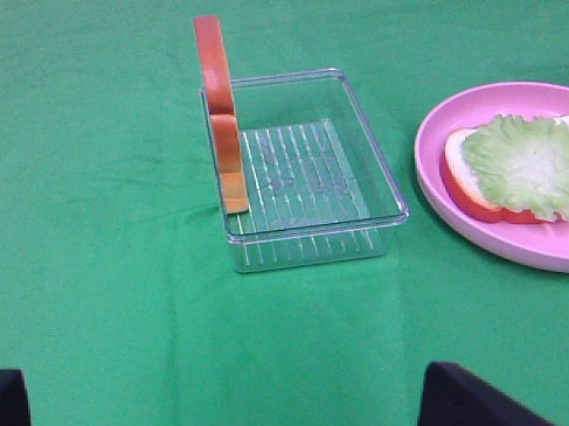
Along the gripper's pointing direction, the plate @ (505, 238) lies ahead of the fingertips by 11.5 inches.
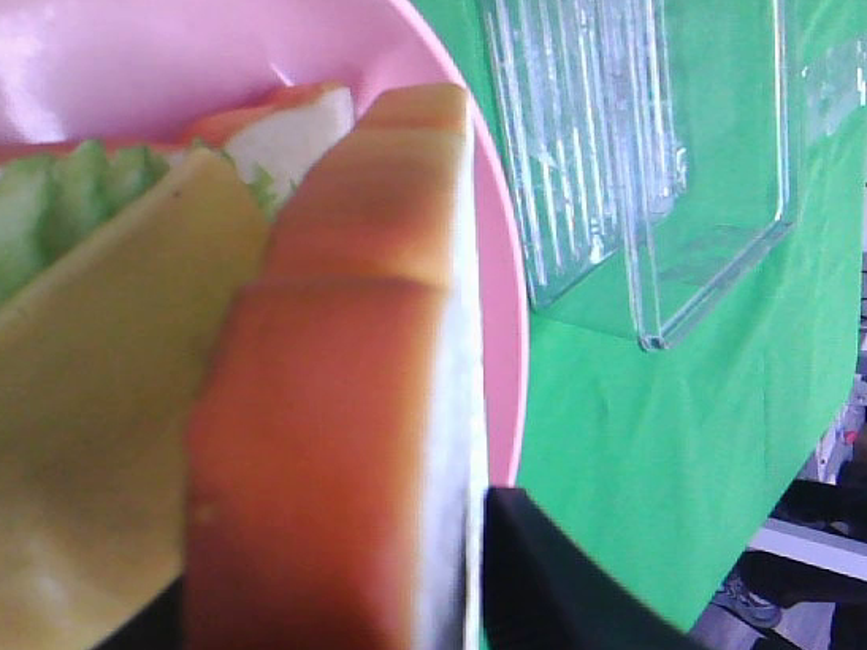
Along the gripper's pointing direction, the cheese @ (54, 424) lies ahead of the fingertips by 0.3 inches.
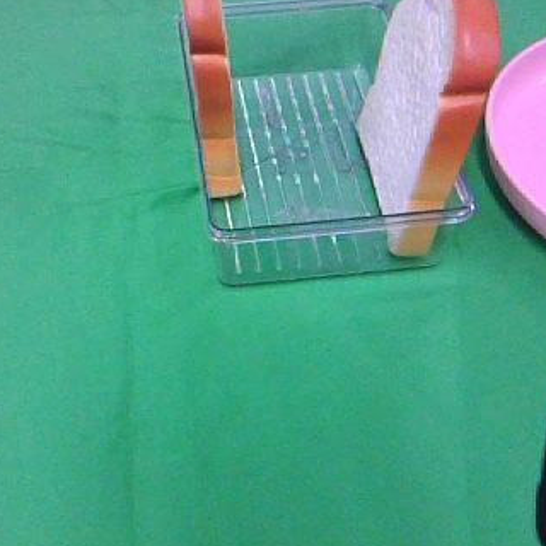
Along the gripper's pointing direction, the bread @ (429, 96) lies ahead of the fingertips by 11.3 inches.
